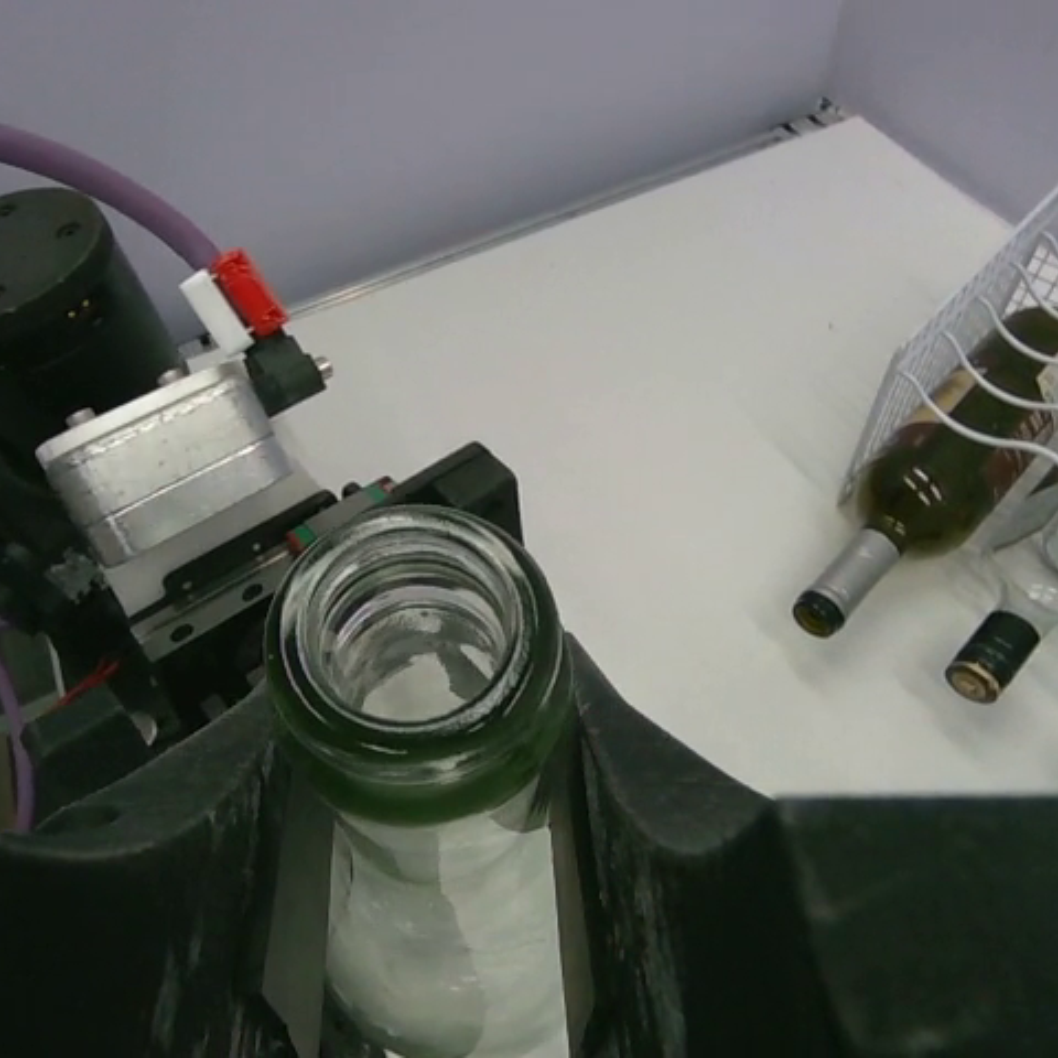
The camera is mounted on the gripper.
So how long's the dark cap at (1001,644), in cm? 5.3
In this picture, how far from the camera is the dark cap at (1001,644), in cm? 46.2
